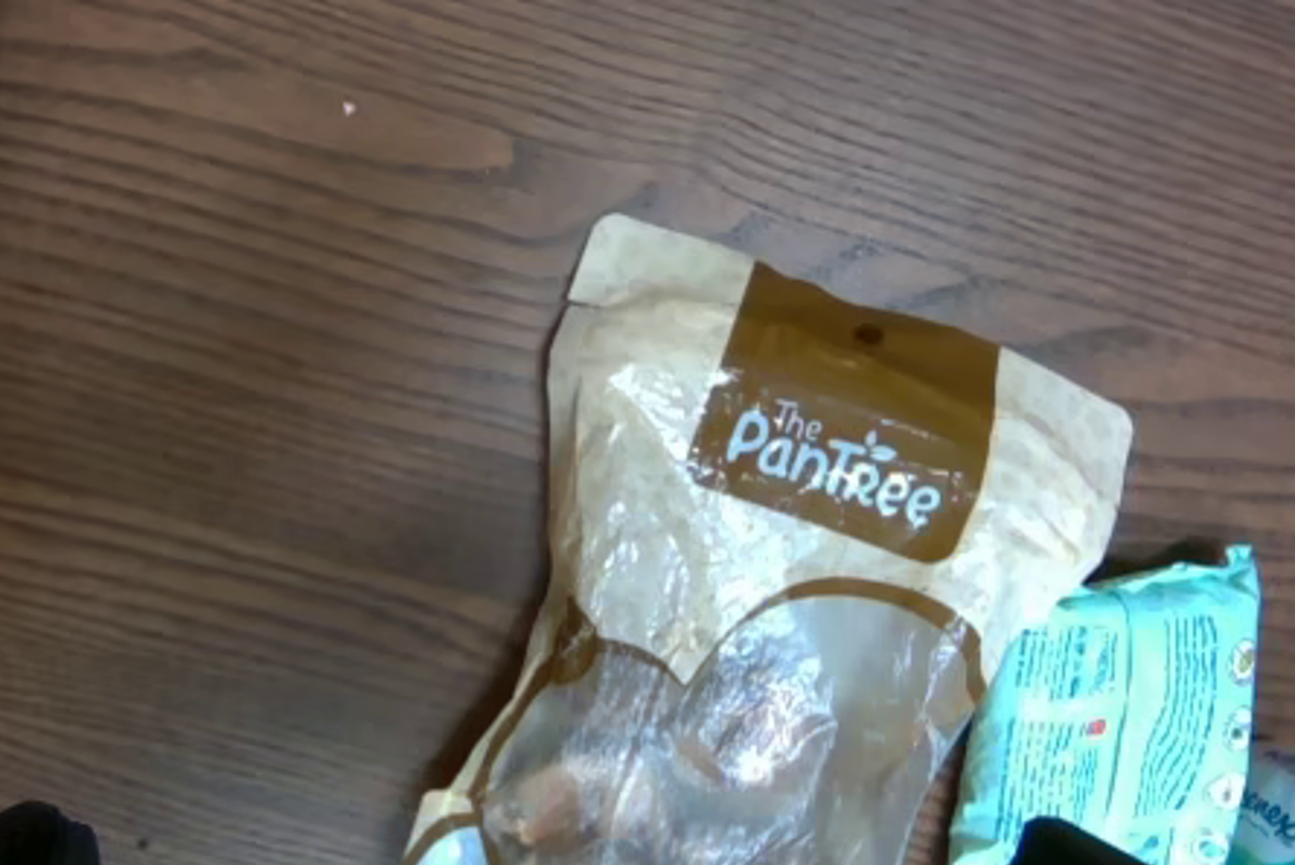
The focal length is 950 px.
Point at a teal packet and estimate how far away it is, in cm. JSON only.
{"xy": [1113, 717], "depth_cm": 25.4}
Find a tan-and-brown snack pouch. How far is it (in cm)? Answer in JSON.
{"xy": [836, 479], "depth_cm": 23.2}
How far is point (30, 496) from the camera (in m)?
0.257
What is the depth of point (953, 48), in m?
0.251
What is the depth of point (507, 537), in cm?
26.5
